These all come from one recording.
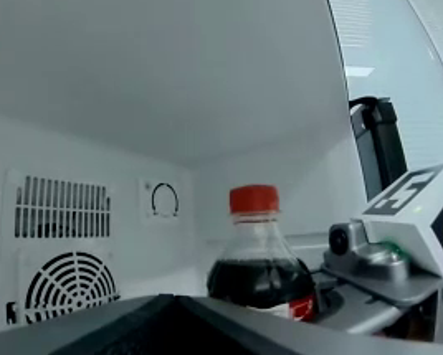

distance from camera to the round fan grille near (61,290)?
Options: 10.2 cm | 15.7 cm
15.7 cm
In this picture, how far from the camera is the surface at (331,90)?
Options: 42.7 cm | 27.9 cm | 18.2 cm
18.2 cm
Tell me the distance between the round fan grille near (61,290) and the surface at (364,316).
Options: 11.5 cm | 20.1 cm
20.1 cm
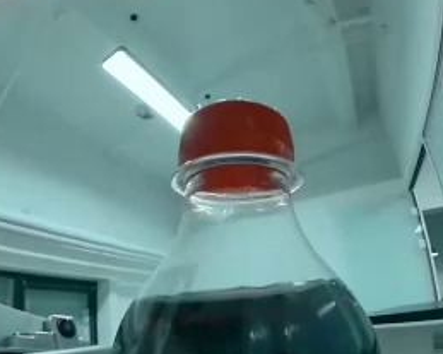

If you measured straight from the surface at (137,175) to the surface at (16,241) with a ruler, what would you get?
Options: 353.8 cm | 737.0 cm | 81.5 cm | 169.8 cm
169.8 cm
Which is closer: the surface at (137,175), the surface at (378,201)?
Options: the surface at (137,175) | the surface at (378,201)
the surface at (378,201)
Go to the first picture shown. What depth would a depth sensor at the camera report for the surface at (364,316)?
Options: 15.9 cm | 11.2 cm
11.2 cm
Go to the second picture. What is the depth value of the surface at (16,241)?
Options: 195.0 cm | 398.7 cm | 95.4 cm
195.0 cm
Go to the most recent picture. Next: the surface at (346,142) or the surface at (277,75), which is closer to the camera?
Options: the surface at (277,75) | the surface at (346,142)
the surface at (277,75)
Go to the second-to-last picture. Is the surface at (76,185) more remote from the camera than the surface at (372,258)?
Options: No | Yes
Yes
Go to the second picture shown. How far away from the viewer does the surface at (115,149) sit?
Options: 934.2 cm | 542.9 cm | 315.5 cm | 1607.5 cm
315.5 cm
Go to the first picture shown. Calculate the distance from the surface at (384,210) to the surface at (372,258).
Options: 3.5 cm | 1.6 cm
3.5 cm
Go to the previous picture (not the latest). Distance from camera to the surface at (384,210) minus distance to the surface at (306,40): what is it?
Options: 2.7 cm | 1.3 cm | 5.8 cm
2.7 cm
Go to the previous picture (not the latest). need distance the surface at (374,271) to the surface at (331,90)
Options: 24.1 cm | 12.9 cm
12.9 cm
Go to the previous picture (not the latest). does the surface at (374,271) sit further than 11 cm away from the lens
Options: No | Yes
Yes
